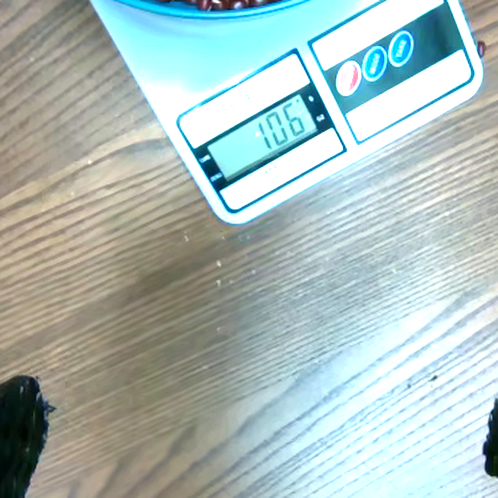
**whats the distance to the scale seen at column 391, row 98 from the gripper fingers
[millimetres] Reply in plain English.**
It's 182 millimetres.

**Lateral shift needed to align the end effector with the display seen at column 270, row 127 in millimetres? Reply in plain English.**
Looks like 3 millimetres left.

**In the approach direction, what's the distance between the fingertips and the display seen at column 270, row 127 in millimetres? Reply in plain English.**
It's 163 millimetres.

